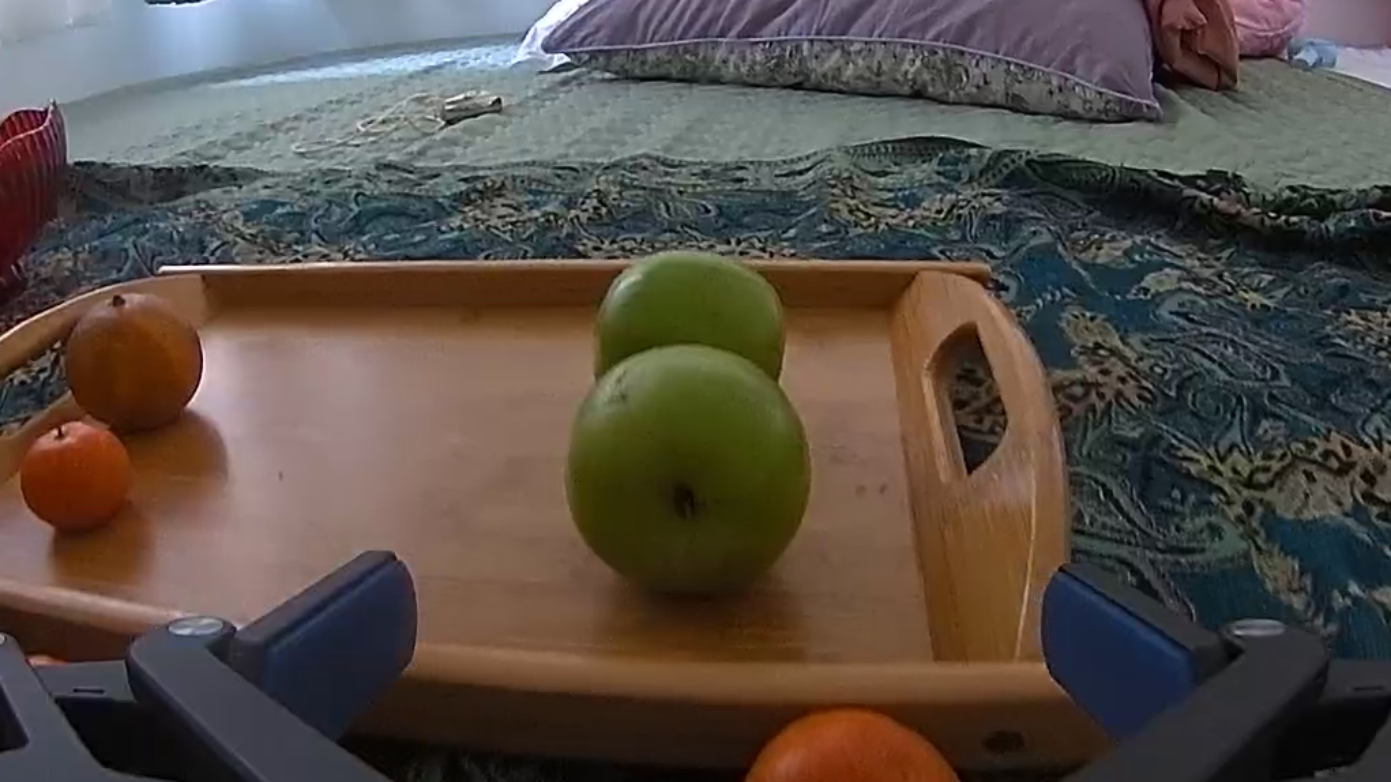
How wide does the hand have to open to take the green apple seen at column 687, row 480 (cm)? Answer in a sentence. Answer: The green apple seen at column 687, row 480 is approximately 5.3 cm in width.
Range to the wooden tray (cm)? Answer in a sentence. Answer: The camera sees the wooden tray at a depth of 33.3 cm.
What's the camera's distance to the green apple seen at column 687, row 480 (cm)? Answer in a sentence. Answer: The photo places the green apple seen at column 687, row 480 at a depth of 21.0 cm.
